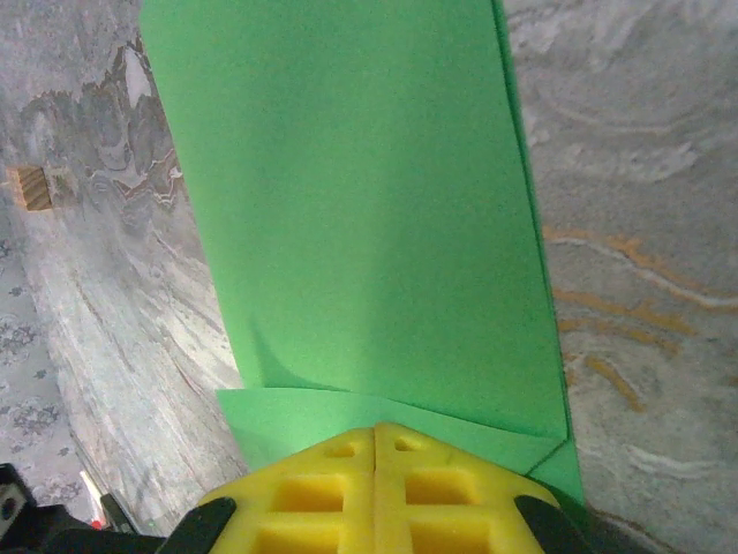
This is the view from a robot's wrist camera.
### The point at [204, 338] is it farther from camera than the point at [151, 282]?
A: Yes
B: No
B: No

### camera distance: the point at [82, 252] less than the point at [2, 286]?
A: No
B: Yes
B: Yes

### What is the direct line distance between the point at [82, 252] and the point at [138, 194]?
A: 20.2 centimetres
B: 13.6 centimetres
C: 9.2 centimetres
B: 13.6 centimetres

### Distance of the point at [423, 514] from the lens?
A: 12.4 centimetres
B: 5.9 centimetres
B: 5.9 centimetres

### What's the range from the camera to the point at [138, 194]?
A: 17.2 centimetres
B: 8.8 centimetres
A: 17.2 centimetres

